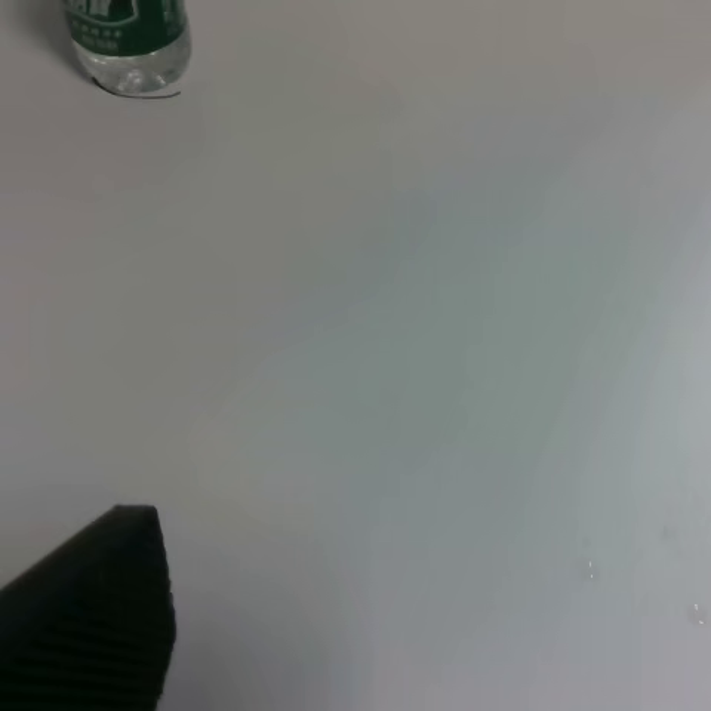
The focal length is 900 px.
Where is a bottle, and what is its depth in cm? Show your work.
Location: (134, 43)
Endpoints: (76, 48), (190, 48)
Size in the image = 190 - 76 = 114 px
Real size: about 5.6 cm
Depth = focal length * real size / size in the image = 900 * 5.6 / 114 = 44.2 cm
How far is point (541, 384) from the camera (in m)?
0.393
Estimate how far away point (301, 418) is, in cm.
37.2
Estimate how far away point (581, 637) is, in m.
0.327
